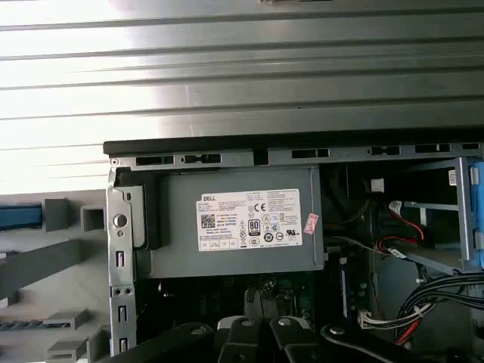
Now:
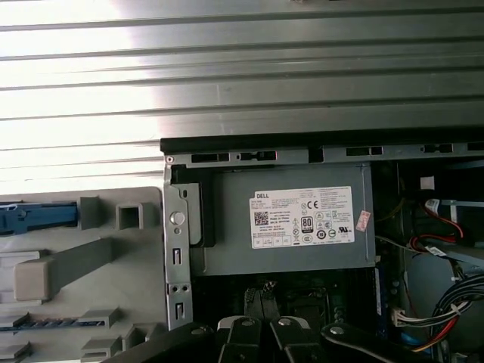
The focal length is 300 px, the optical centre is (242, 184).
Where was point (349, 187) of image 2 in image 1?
[296, 190]
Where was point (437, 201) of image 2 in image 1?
[399, 203]
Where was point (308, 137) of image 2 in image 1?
[252, 139]
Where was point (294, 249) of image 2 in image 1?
[241, 252]
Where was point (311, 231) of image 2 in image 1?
[258, 233]
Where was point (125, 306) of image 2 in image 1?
[93, 308]
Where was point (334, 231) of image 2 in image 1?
[282, 233]
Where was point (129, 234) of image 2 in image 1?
[96, 236]
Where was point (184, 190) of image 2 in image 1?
[128, 193]
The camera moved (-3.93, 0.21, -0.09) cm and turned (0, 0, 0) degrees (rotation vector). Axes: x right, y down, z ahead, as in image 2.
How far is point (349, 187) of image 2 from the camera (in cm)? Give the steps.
In image 1: (296, 190)
Lens distortion: small
With the camera's turn undone = (296, 190) rotated by (0, 0, 0) degrees = (296, 190)
Disparity in x = 296 - 349 = -53 px
Pixels from centre = 296 - 242 = 54 px
Depth = (focal length * move right - pixels from centre * move ahead) / disparity = (300 * (-3.93) - 54 * (-0.09)) / (-53) = (-1179 - (-4.86)) / (-53) = -1174.14 / (-53) = 22.2 cm
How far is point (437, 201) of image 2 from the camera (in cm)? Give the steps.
In image 1: (399, 203)
Lens distortion: small
With the camera's turn undone = (399, 203) rotated by (0, 0, 0) degrees = (399, 203)
Disparity in x = 399 - 437 = -38 px
Pixels from centre = 399 - 242 = 157 px
Depth = (focal length * move right - pixels from centre * move ahead) / disparity = (300 * (-3.93) - 157 * (-0.09)) / (-38) = (-1179 - (-14.13)) / (-38) = -1164.87 / (-38) = 30.7 cm
